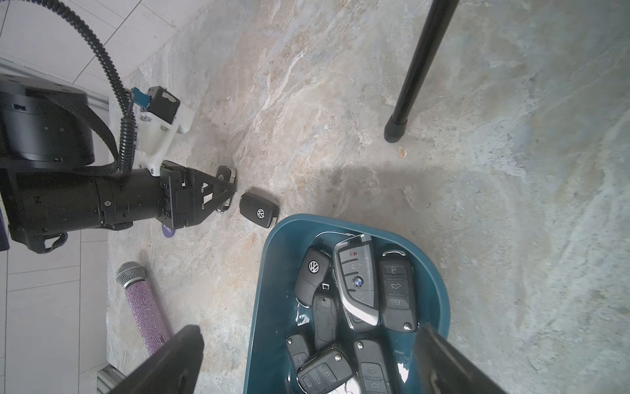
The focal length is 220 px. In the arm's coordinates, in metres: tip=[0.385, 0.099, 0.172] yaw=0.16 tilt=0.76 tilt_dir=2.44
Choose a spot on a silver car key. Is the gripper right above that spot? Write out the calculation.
Silver car key: at (353, 256)
Spot straight below the gripper: (383, 276)
Gap right in the picture ~ -0.026 m
Gap up in the picture ~ 0.016 m
Picture right, in the arm's axes = (cos(yaw), sin(yaw)) = (cos(0.16), sin(0.16)) = (0.987, 0.159)
Picture up, in the arm's axes = (-sin(yaw), cos(yaw)) = (-0.159, 0.987)
Move = gap right * picture right + gap up * picture up = -0.026 * (0.987, 0.159) + 0.016 * (-0.159, 0.987) = (-0.028, 0.012) m
Goal = tip + move = (0.385, 0.099) + (-0.028, 0.012) = (0.357, 0.111) m
Distance to move = sqrt((-0.028)**2 + 0.012**2) = 0.030 m
Lined up (within 0.02 m)? 0.030 >= 0.02, so no
